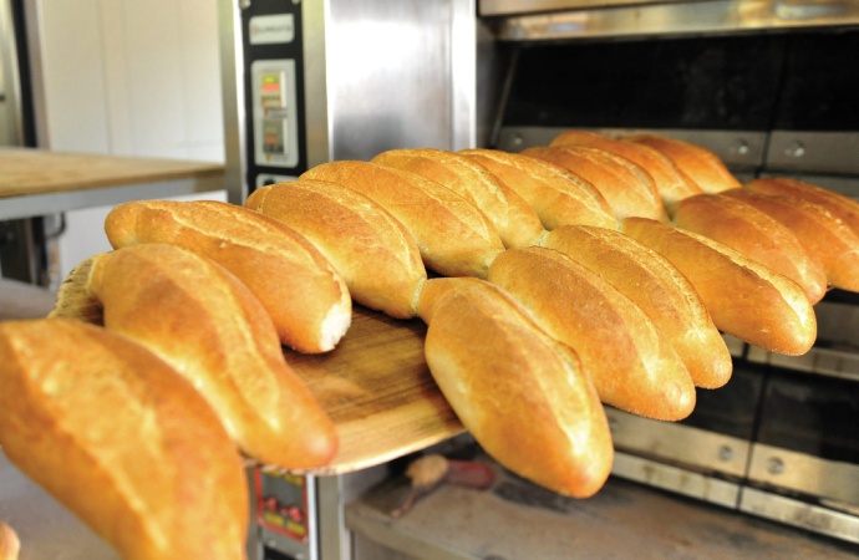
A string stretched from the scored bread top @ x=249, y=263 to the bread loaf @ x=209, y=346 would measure 16.2 cm.
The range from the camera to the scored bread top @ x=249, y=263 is 107.3 cm.
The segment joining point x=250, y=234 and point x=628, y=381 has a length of 40.2 cm.
